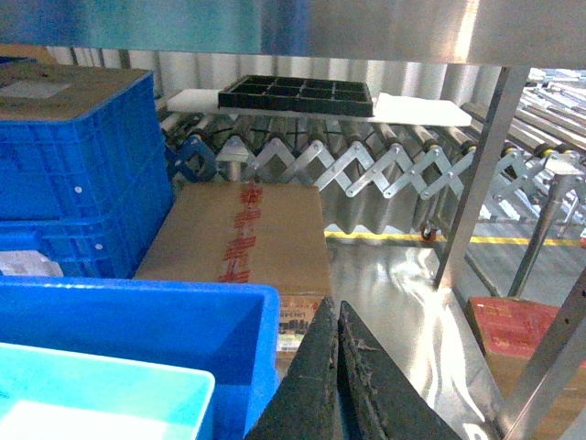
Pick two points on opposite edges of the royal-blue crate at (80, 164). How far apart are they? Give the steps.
Actual size: about 15.1 cm
Endpoints: (67, 120), (97, 216)
Size in the image = sqrt((97 - 67)^2 + (216 - 120)^2) = 101 px
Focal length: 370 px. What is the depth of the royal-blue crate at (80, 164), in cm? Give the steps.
Distance = focal length * actual size / size in the image = 370 * 15.1 / 101 = 55.3 cm
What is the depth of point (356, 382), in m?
0.073
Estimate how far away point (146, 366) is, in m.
0.404
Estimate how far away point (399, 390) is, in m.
0.069
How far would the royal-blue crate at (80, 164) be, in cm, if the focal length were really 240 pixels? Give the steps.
Distance = focal length * actual size / size in the image = 240 * 15.1 / 101 = 35.9 cm
